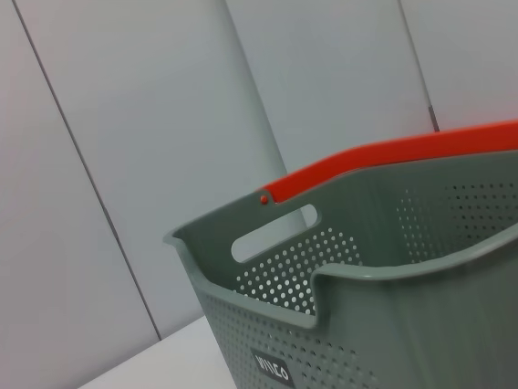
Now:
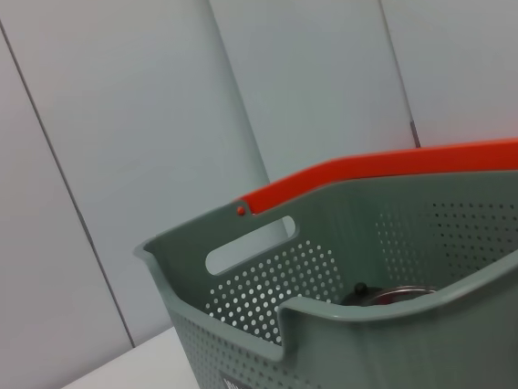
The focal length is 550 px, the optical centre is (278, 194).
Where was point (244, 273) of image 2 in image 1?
[269, 260]
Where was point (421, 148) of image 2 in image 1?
[440, 132]
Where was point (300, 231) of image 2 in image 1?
[322, 219]
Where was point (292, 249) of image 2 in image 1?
[314, 237]
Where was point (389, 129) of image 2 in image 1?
[408, 115]
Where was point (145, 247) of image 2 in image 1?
[174, 235]
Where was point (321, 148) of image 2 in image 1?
[339, 138]
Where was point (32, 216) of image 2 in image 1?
[60, 214]
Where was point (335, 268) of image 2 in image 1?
[357, 255]
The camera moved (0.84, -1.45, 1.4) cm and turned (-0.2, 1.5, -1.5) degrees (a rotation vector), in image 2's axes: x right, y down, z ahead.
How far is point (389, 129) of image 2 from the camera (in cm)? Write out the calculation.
In image 1: (408, 115)
Lens distortion: small
Corrected for the turn = (408, 115) rotated by (0.2, -1.5, 1.5) degrees = (395, 117)
Shift in y = 117 - 129 = -12 px
Pixels from centre = 117 - 194 = -77 px
Depth = (focal length · move down - pixels from centre · move ahead) / shift = (550 · (-1.45) - (-77) · 1.4) / (-12) = (-797.5 - (-107.8)) / (-12) = -689.7 / (-12) = 57.5 cm
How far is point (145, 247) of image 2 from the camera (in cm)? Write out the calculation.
In image 1: (174, 235)
Lens distortion: small
Corrected for the turn = (174, 235) rotated by (0.2, -1.5, 1.5) degrees = (158, 230)
Shift in y = 230 - 247 = -17 px
Pixels from centre = 230 - 194 = 36 px
Depth = (focal length · move down - pixels from centre · move ahead) / shift = (550 · (-1.45) - 36 · 1.4) / (-17) = (-797.5 - 50.4) / (-17) = -847.9 / (-17) = 49.9 cm
